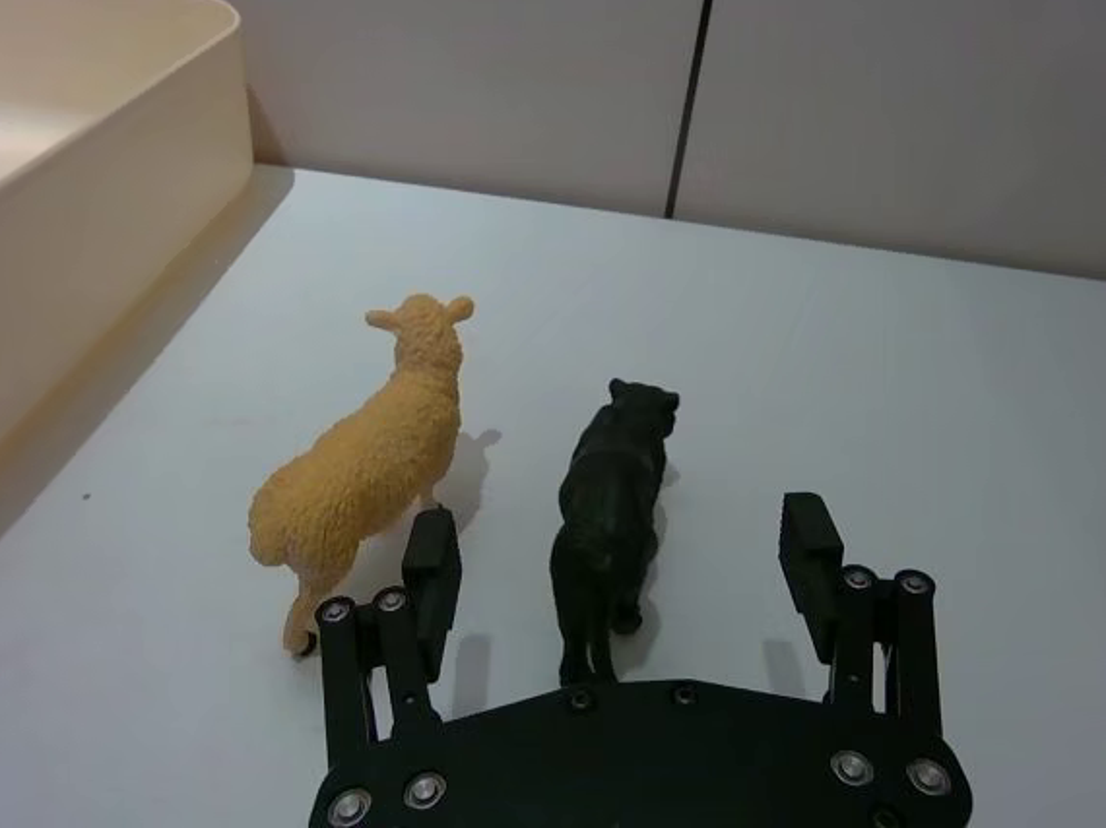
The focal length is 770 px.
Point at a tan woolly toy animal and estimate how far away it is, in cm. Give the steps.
Position in the image: (381, 458)
Opposite edges: (297, 573), (467, 298)
Size in the image = sqrt((467 - 297)^2 + (573 - 298)^2) = 323 px
Real size ≈ 8.7 cm
Distance = focal length * real size / size in the image = 770 * 8.7 / 323 = 20.7 cm
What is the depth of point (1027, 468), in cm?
28.6
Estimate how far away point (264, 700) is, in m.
0.189
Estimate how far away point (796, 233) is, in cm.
40.0
